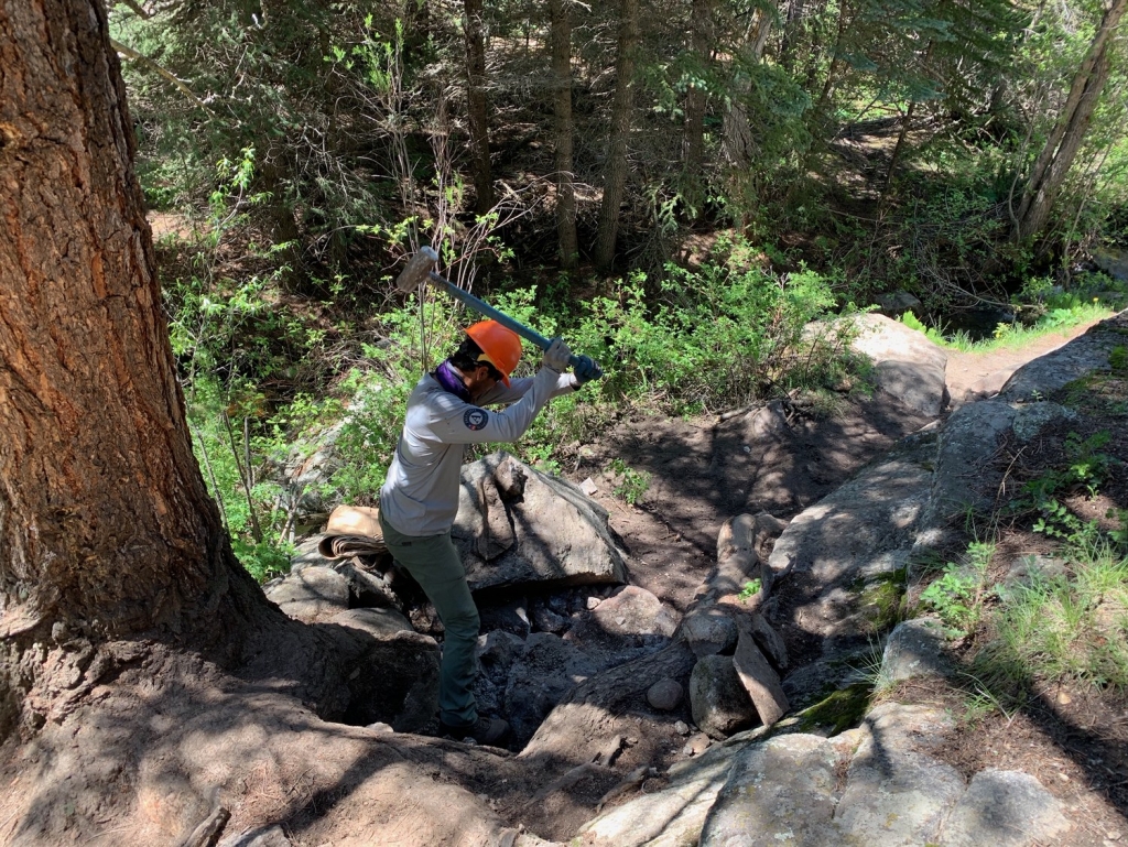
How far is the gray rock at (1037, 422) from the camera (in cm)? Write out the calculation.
Opposite edges: (1014, 435), (1073, 409)
Physical size ≈ 33.5 cm
Size in pixels = sqrt((1073 - 1014)^2 + (435 - 409)^2) = 64 px
Focal length ≈ 750 px
Depth = focal length * physical size / size in pixels = 750 * 33.5 / 64 = 392.6 cm
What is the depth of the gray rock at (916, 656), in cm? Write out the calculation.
Opposite edges: (938, 619), (879, 686)
Physical size ≈ 33.6 cm
Size in pixels = sqrt((938 - 879)^2 + (686 - 619)^2) = 89 px
Depth = focal length * physical size / size in pixels = 750 * 33.6 / 89 = 283.1 cm
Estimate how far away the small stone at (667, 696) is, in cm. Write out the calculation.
Opposite edges: (646, 695), (683, 695)
Physical size ≈ 18.3 cm
Size in pixels = 683 - 646 = 37 px
Depth = focal length * physical size / size in pixels = 750 * 18.3 / 37 = 370.9 cm
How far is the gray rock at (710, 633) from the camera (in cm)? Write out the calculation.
Opposite edges: (683, 633), (737, 633)
Physical size ≈ 28.3 cm
Size in pixels = 737 - 683 = 54 px
Depth = focal length * physical size / size in pixels = 750 * 28.3 / 54 = 393.1 cm
